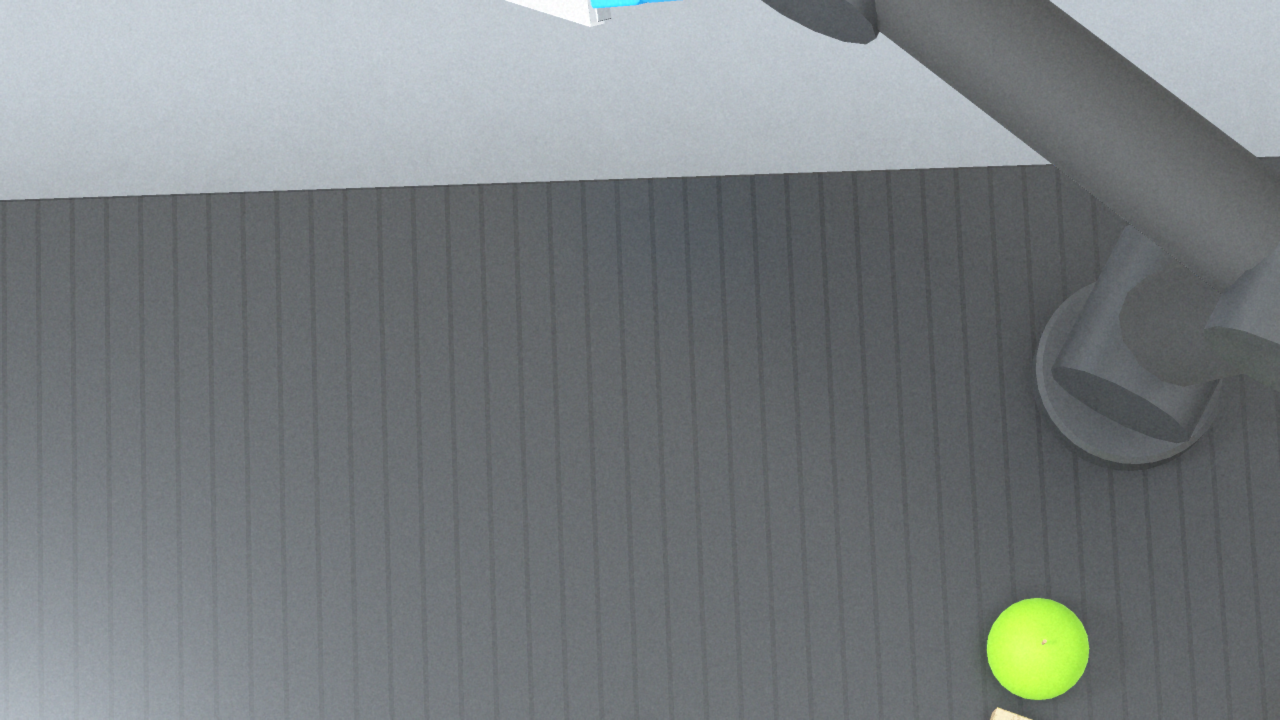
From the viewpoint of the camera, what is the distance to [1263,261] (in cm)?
216.4

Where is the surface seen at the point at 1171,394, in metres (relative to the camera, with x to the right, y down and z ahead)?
(0.333, 0.022, 2.407)

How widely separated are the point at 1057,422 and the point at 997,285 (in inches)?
4.39

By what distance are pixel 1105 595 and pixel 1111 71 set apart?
49.3cm

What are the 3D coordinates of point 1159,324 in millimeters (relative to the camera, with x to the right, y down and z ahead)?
(317, -22, 2346)

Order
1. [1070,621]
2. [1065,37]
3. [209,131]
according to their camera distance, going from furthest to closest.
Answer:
[209,131], [1070,621], [1065,37]

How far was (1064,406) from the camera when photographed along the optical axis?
8.410ft

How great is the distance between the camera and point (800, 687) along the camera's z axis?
8.398ft

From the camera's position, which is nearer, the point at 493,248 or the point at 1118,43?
the point at 493,248

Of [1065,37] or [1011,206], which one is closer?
[1065,37]

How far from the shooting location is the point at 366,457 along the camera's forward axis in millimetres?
2588

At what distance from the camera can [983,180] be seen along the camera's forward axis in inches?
103.53

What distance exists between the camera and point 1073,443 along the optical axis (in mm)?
2564

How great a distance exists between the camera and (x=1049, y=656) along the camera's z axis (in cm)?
250.4

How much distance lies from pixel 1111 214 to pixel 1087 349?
229 millimetres

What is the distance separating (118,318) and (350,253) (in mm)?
163

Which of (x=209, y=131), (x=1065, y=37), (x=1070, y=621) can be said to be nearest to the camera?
(x=1065, y=37)

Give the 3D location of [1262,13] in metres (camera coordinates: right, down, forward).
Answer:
(0.576, -0.320, 3.553)

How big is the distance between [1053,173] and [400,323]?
45.8 cm

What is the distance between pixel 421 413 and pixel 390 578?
0.374 feet

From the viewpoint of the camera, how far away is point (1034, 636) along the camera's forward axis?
2.51 metres

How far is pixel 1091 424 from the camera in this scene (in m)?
2.56
